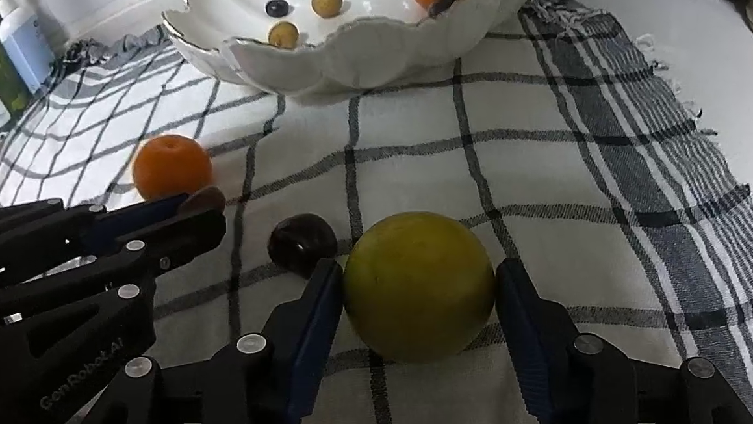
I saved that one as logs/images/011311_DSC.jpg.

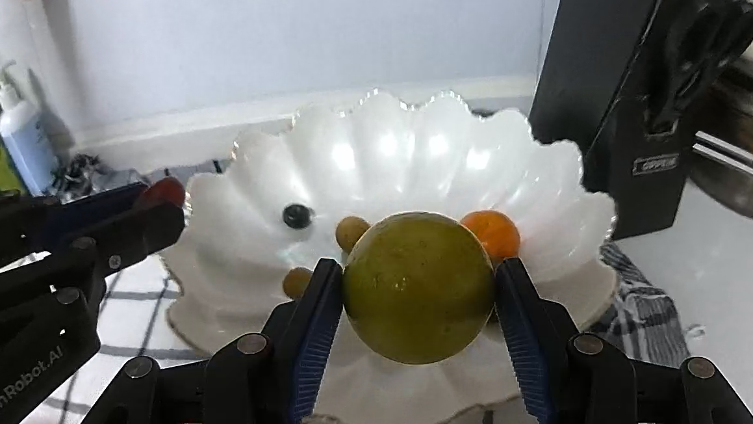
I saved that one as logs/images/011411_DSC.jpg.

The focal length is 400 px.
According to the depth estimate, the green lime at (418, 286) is 10 centimeters from the camera.
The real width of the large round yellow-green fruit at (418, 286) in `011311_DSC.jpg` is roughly 4 centimeters.
